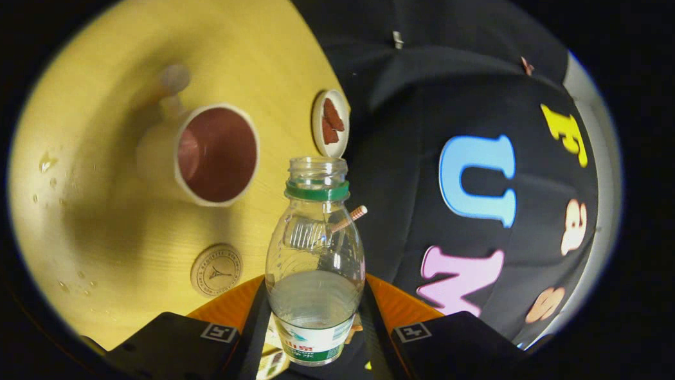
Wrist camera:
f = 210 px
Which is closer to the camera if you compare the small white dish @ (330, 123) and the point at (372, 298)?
The point at (372, 298)
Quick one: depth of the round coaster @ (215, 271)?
230 millimetres
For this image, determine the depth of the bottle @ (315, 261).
94 millimetres
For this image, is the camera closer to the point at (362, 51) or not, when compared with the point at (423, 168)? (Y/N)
N
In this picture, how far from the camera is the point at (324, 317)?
96 millimetres
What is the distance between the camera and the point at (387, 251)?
599 millimetres
